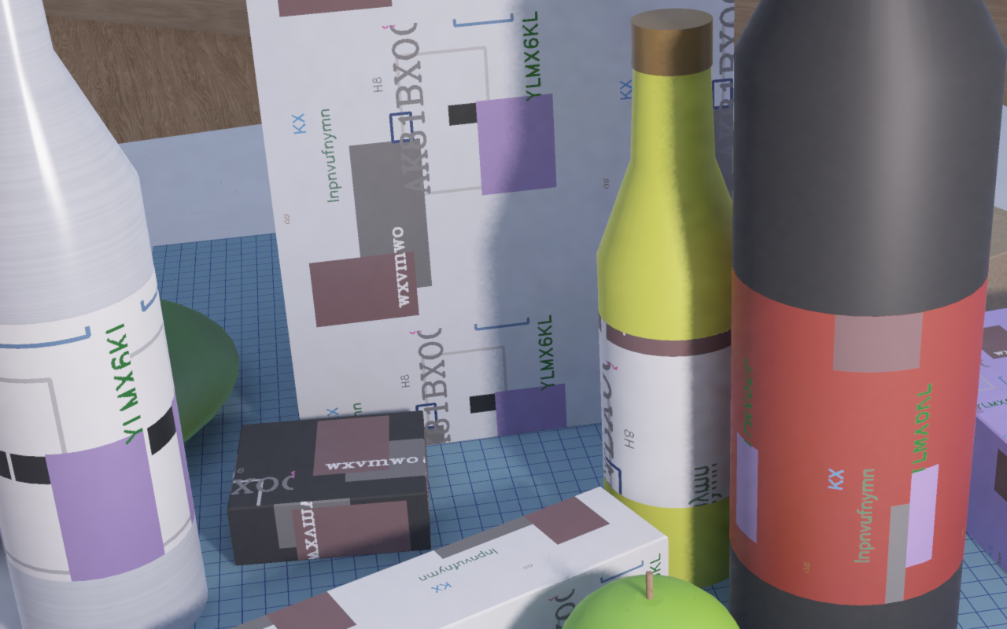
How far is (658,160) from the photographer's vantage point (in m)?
0.573

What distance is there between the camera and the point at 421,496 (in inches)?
26.03

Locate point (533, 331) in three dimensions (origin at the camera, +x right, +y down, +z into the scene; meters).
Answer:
(0.014, 0.008, 0.737)

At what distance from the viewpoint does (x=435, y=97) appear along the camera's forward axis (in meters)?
0.681

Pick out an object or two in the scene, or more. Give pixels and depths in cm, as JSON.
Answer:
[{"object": "bottle", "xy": [670, 303], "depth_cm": 58.1}]

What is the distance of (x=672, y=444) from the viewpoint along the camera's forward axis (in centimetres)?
60.7

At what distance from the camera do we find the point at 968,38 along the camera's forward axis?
1.577 feet

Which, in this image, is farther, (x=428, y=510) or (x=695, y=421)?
(x=428, y=510)

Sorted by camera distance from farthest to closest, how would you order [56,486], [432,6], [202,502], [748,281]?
[202,502], [432,6], [56,486], [748,281]

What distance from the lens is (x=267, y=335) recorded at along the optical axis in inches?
34.50

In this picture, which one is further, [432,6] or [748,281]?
[432,6]

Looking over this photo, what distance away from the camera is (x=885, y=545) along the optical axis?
545 mm

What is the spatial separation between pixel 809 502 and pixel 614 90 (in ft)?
0.757

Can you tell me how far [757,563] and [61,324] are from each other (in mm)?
267

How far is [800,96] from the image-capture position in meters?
0.485

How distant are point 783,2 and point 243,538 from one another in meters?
0.328

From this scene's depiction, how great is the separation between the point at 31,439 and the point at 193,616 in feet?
0.365

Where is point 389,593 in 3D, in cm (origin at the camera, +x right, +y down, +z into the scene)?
(-4.2, 10.4, 57.9)
